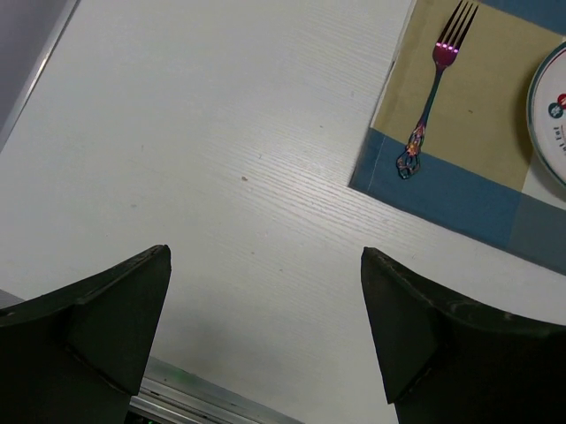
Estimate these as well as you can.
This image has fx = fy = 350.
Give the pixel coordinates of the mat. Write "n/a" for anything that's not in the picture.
478,132
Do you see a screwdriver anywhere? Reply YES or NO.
NO
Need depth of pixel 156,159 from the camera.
around 370 mm
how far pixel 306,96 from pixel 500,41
around 235 mm
